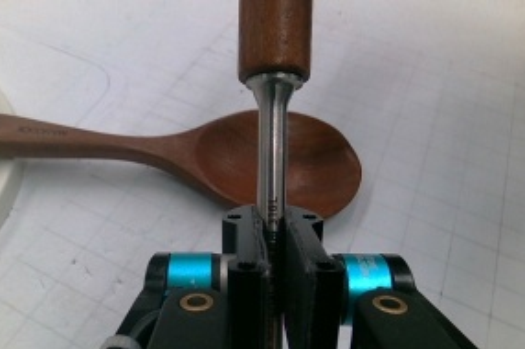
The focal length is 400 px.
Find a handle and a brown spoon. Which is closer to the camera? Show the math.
Handle: at (274, 50), depth: about 10.4 cm
Brown spoon: at (206, 155), depth: about 21.0 cm
Depths: 10.4 < 21.0
Closer: handle
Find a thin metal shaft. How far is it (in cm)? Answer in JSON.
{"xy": [274, 87], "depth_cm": 10.8}
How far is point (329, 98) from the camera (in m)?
0.269
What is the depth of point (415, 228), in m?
0.213
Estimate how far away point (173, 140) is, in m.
0.211
